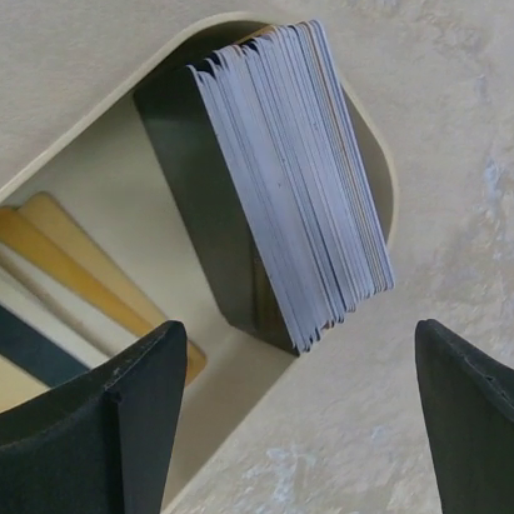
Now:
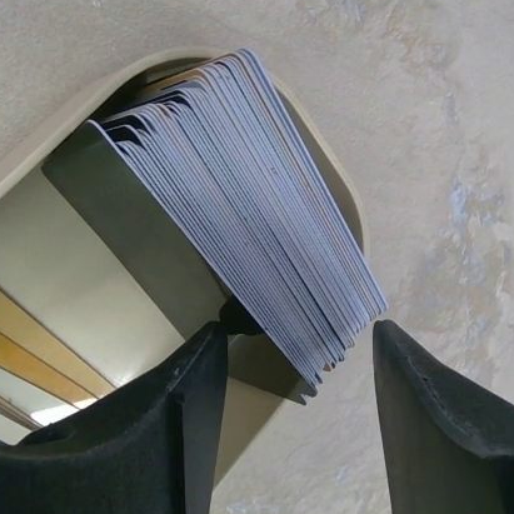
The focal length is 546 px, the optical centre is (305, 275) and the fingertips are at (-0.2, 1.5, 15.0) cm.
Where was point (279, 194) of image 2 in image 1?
[315, 146]
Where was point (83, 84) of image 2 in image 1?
[149, 54]
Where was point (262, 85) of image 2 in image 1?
[321, 49]
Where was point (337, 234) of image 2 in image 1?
[357, 193]
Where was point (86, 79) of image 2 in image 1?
[153, 50]
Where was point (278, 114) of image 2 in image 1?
[329, 77]
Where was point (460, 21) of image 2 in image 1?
[493, 8]
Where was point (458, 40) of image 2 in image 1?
[490, 25]
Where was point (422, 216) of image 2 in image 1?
[455, 190]
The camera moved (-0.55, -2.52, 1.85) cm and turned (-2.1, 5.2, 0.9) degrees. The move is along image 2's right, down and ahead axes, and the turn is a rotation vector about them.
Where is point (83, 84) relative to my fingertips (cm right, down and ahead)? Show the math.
Match in image 1: (149, 54)
Lens distortion: small
Without the rotation = (149, 54) rotated by (2.1, -5.2, -0.9) degrees = (87, 26)
Disparity in y = 26 − 84 = -58 px
Pixels from centre = 26 − 275 = -249 px
Depth = (focal length × move down − pixels from centre × move ahead) / disparity = (546 × (-2.52) − (-249) × 1.85) / (-58) = (-1375.92 − (-460.65)) / (-58) = -915.27 / (-58) = 15.8 cm
Right of the camera = (x − centre x) × depth / focal length = (83 − 305) × 15.8 / 546 = -6.4 cm
Down from the camera = (y − centre y) × depth / focal length = (84 − 275) × 15.8 / 546 = -5.5 cm
Offset = (right, down, depth) − fingertips = (-6.4, -5.5, 15.8) − (-0.2, 1.5, 15.0) = (-6.2, -7.0, 0.8) cm
Between the fingers? no
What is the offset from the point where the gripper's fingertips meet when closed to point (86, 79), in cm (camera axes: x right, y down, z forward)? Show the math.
Match in image 1: (153, 50)
Lens distortion: small
Without the rotation = (153, 50) rotated by (2.1, -5.2, -0.9) degrees = (91, 22)
Disparity in y = 22 − 79 = -57 px
Pixels from centre = 22 − 275 = -253 px
Depth = (focal length × move down − pixels from centre × move ahead) / disparity = (546 × (-2.52) − (-253) × 1.85) / (-57) = (-1375.92 − (-468.05)) / (-57) = -907.87 / (-57) = 15.9 cm
Right of the camera = (x − centre x) × depth / focal length = (86 − 305) × 15.9 / 546 = -6.4 cm
Down from the camera = (y − centre y) × depth / focal length = (79 − 275) × 15.9 / 546 = -5.7 cm
Offset = (right, down, depth) − fingertips = (-6.4, -5.7, 15.9) − (-0.2, 1.5, 15.0) = (-6.2, -7.2, 0.9) cm
Between the fingers? no
